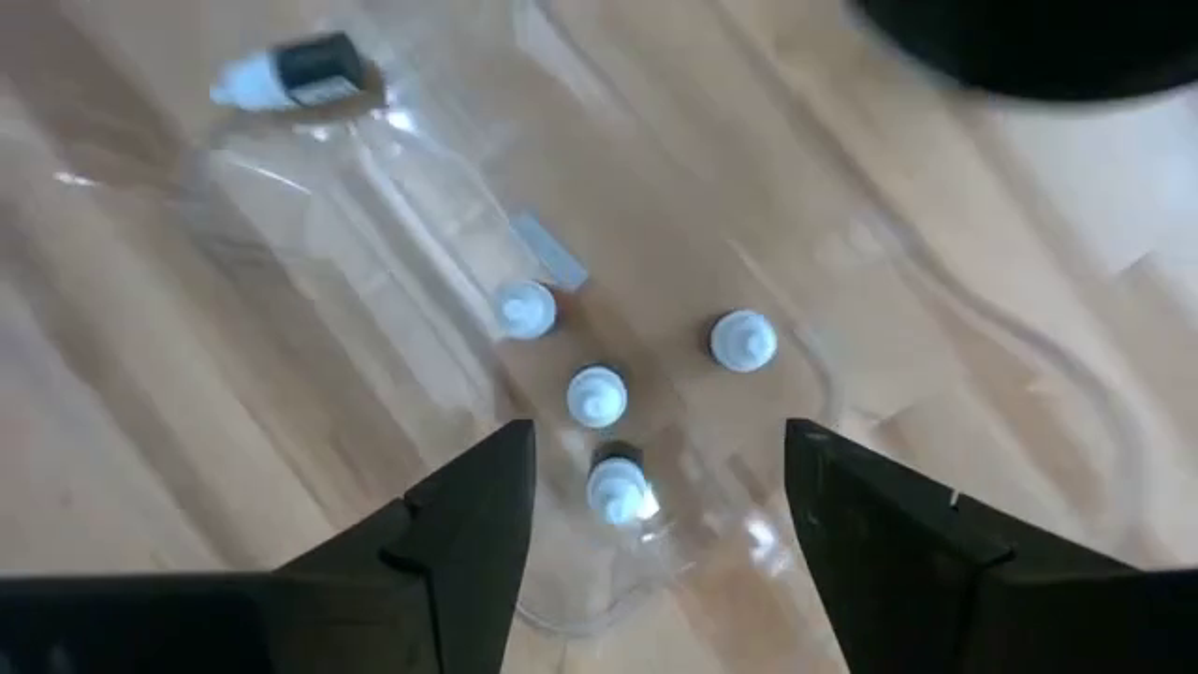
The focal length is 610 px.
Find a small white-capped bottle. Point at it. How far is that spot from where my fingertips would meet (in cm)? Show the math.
Where the fingertips would meet: pixel (667, 442), depth ≈ 10.9 cm
Small white-capped bottle: pixel (596, 392), depth ≈ 17.3 cm
Forward = object depth - fingertip depth = 17.3 - 10.9 = 6.4 cm
Right of the fingertips ≈ -1.4 cm
Down from the fingertips ≈ -0.3 cm
Total distance = sqrt(forward^2 + right^2 + down^2) = sqrt(6.4^2 + (-1.4)^2 + (-0.3)^2) = 6.6 cm
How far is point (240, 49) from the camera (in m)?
0.22
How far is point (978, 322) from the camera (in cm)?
21.0
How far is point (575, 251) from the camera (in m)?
0.21
